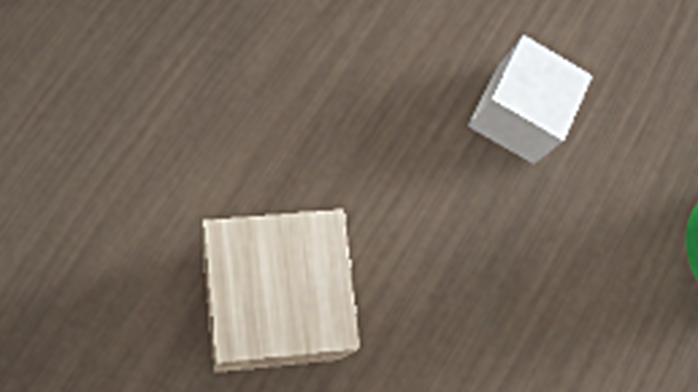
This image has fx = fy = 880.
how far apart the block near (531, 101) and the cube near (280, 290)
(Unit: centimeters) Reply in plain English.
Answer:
Straight line: 11.7 centimeters.
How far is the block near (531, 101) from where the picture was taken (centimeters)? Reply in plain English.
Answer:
31.2 centimeters.
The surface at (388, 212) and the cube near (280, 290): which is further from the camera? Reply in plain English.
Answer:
The surface at (388, 212), by depth.
